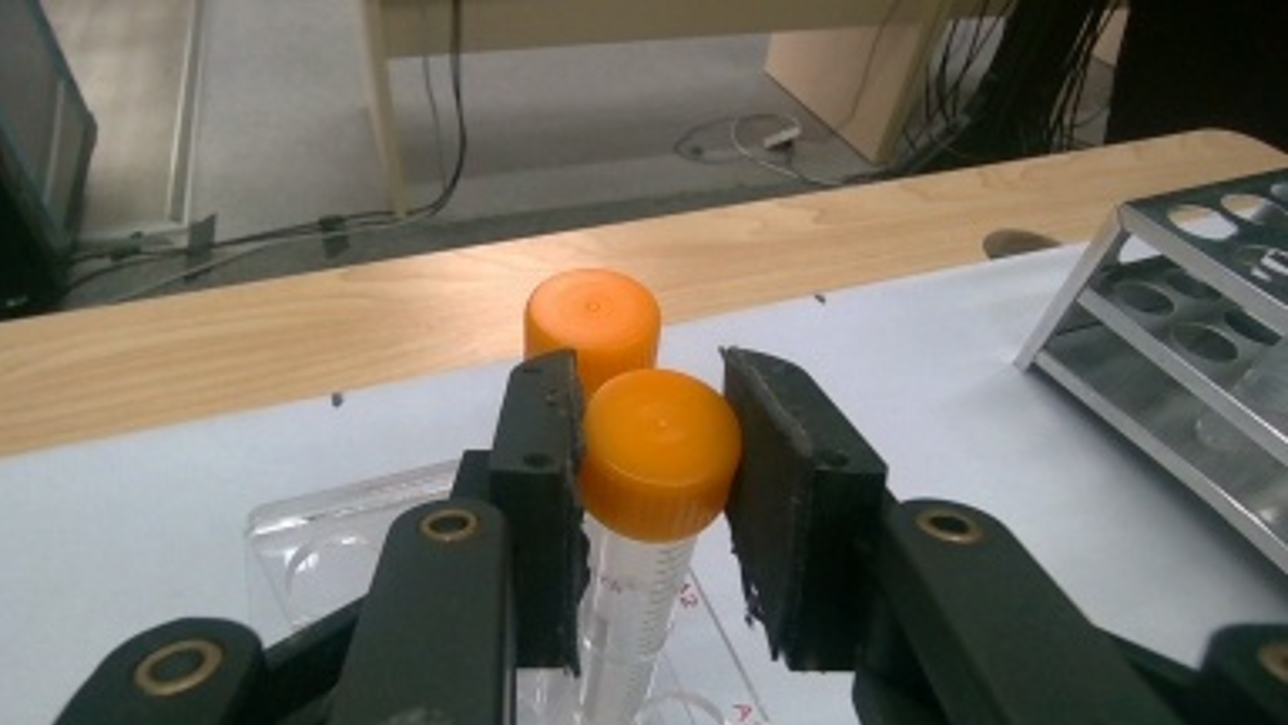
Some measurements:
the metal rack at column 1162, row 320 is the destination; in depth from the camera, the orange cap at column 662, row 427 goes farther
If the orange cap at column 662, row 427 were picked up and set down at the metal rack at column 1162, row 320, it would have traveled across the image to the right.
